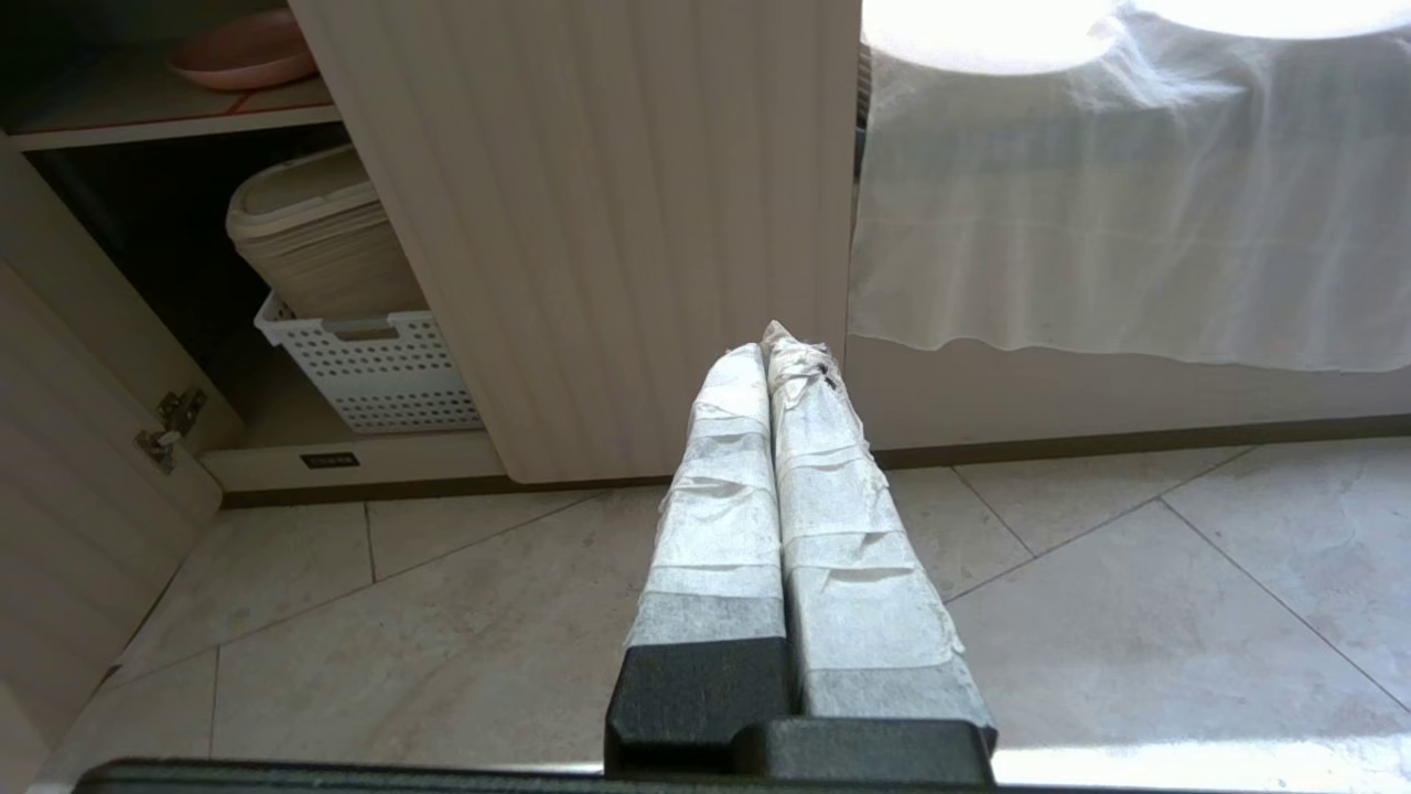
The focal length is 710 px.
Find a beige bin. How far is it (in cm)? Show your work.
Position in the image: (305, 218)
Edge pixels: (279, 164), (350, 318)
Apparent size = sqrt((350 - 279)^2 + (318 - 164)^2) = 170 px
Physical size ≈ 18.3 cm
Distance = focal length * physical size / apparent size = 710 * 18.3 / 170 = 76.4 cm
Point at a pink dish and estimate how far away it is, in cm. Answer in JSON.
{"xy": [247, 42], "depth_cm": 79.0}
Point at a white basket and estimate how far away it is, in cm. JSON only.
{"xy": [379, 367], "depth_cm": 84.8}
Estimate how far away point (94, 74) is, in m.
0.780
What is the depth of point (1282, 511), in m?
0.807
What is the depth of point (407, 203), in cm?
61.0
